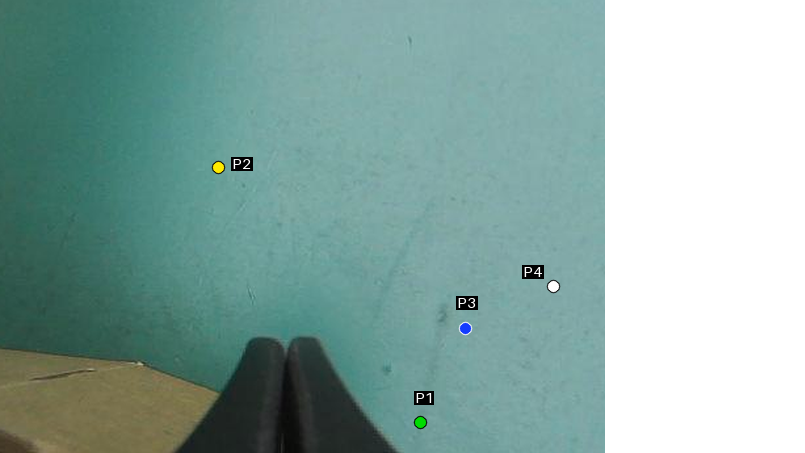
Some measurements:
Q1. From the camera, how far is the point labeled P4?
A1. 32.0 cm

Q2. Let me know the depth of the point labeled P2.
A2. 32.8 cm

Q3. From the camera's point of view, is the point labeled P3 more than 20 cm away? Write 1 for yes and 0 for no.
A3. 1

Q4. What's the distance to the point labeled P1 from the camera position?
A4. 31.0 cm

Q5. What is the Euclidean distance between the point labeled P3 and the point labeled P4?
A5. 4.7 cm

